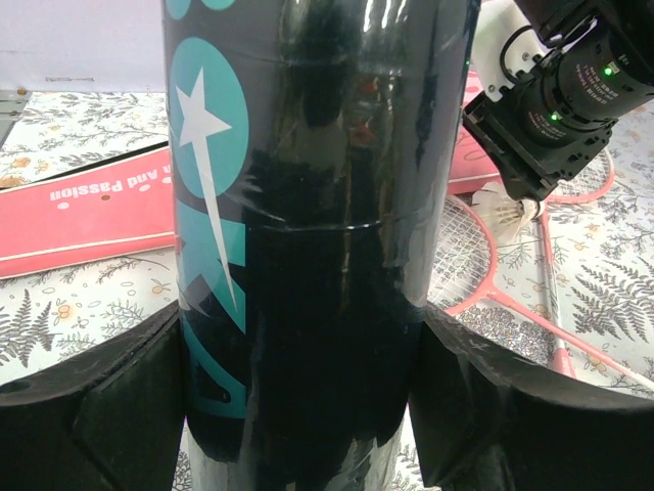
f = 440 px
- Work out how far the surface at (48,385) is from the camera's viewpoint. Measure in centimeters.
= 7.3
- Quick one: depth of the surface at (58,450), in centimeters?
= 6.5
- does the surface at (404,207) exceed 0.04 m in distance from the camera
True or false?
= true
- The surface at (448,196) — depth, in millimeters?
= 492
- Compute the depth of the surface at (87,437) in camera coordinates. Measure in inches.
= 2.9
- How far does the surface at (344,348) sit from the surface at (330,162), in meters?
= 0.039
